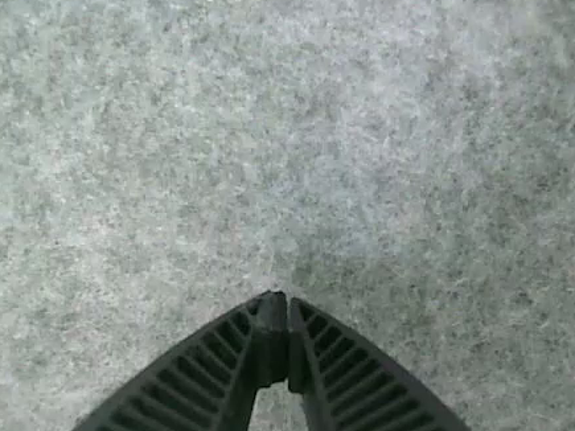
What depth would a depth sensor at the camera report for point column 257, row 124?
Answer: 13.9 cm.
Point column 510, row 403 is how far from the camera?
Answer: 12.9 cm.
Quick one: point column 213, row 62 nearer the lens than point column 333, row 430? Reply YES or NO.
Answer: NO.
